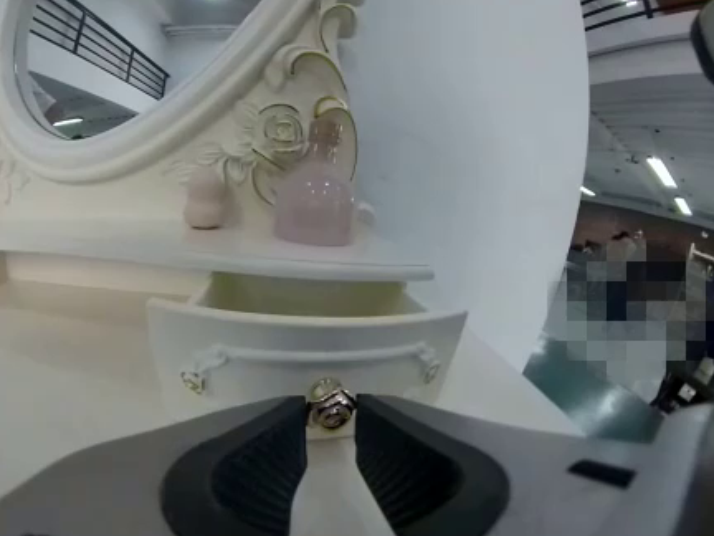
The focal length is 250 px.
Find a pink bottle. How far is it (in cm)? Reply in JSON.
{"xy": [314, 197], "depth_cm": 20.0}
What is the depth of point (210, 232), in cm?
21.0
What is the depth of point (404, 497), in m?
0.065
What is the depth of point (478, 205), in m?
0.375
